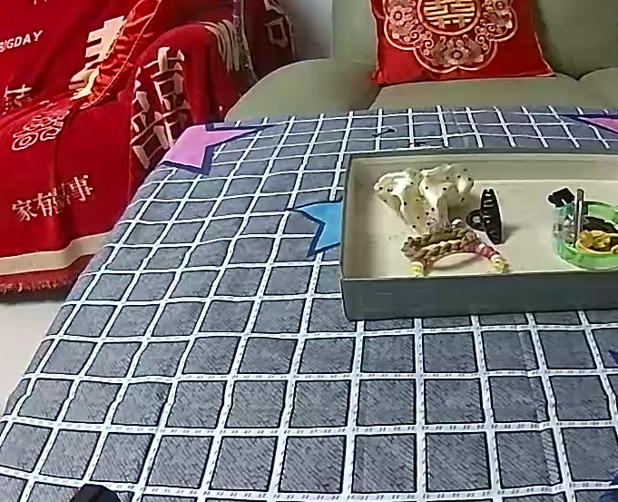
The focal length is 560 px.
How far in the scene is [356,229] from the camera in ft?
1.564

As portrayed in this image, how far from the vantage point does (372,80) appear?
1.258m

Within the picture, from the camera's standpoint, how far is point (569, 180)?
522mm

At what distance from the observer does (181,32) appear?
112.1 cm

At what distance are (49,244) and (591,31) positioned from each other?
1.490 m

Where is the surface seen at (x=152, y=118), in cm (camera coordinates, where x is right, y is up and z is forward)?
(-33.7, 29.1, 115.6)

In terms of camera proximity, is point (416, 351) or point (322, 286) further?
point (322, 286)

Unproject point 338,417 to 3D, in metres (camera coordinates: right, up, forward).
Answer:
(0.017, -0.096, 0.314)

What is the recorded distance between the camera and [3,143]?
1.288 m

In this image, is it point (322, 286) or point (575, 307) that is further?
point (322, 286)

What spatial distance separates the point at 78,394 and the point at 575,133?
0.610m

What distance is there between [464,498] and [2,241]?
4.676 feet

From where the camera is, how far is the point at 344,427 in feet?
1.010

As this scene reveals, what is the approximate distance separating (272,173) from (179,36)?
2.194 ft

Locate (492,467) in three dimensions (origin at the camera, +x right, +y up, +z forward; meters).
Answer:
(0.097, -0.114, 0.270)

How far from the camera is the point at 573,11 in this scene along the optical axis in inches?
48.56

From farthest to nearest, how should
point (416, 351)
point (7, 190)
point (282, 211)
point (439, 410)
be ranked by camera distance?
point (7, 190), point (282, 211), point (416, 351), point (439, 410)

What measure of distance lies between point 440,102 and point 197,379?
89.6 cm

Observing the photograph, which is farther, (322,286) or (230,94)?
(230,94)

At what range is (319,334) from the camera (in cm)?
38.0

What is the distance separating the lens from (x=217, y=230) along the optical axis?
1.710 feet

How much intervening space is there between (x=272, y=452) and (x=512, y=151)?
1.247 feet

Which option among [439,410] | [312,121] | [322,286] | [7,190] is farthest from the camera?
[7,190]
